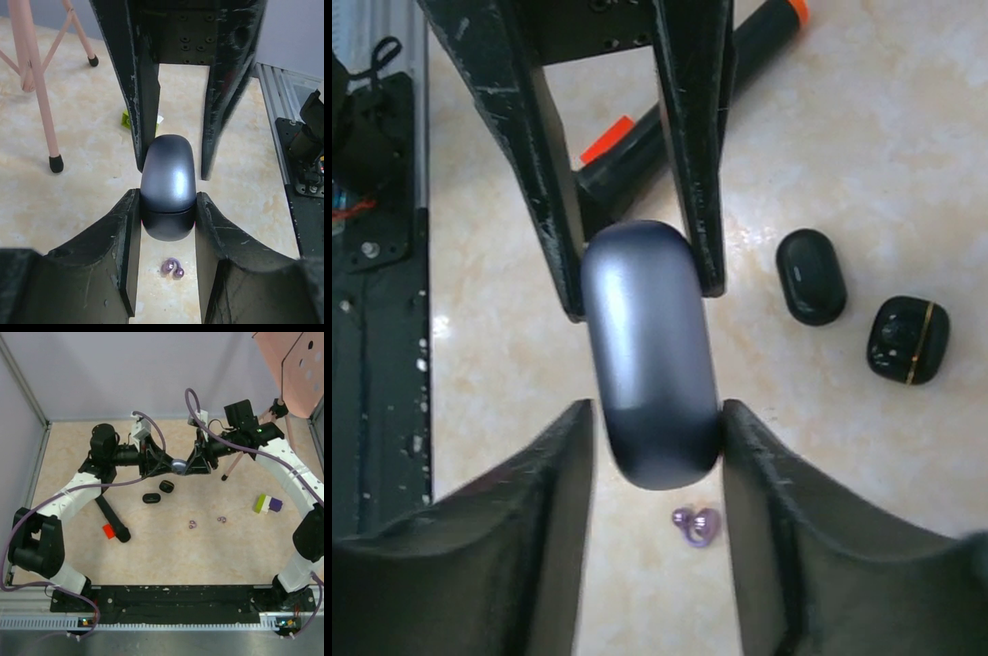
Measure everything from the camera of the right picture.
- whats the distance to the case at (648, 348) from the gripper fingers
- Roughly 3 centimetres
